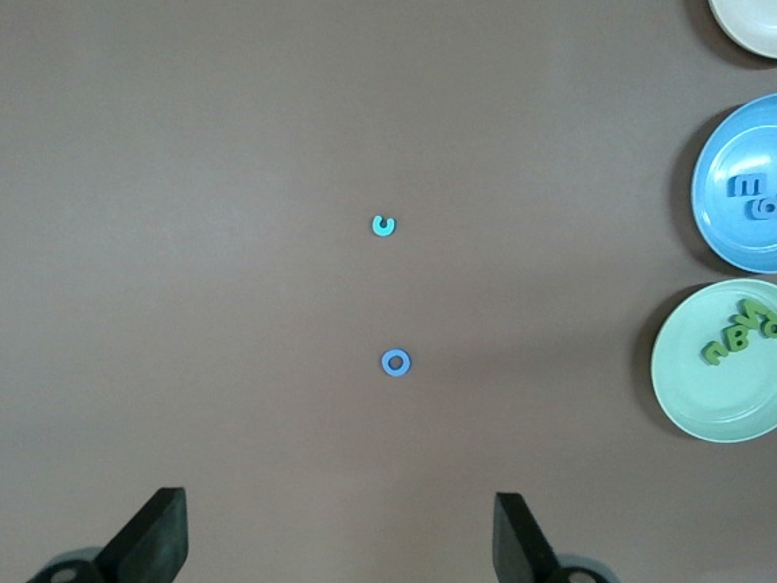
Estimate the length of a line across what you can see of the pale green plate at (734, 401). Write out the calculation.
Physical span ~ 19.6 cm
Edge pixels: (726, 281), (726, 441)
Span in the image = 441 - 281 = 160 px
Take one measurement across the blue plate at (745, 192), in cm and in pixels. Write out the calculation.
Physical span ~ 18.3 cm
Edge pixels: (746, 104), (746, 269)
Span in the image = 269 - 104 = 165 px
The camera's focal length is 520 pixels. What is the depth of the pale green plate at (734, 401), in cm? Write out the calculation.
Depth = focal length * physical span / span in the image = 520 * 19.6 / 160 = 63.7 cm
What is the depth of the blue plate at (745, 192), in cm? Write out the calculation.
Depth = focal length * physical span / span in the image = 520 * 18.3 / 165 = 57.7 cm
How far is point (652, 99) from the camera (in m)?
0.591
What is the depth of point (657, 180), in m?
0.604
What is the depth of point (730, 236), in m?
0.609
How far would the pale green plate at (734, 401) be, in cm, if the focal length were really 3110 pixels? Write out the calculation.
Depth = focal length * physical span / span in the image = 3110 * 19.6 / 160 = 381.0 cm
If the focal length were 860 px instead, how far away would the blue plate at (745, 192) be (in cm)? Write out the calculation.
Depth = focal length * physical span / span in the image = 860 * 18.3 / 165 = 95.4 cm
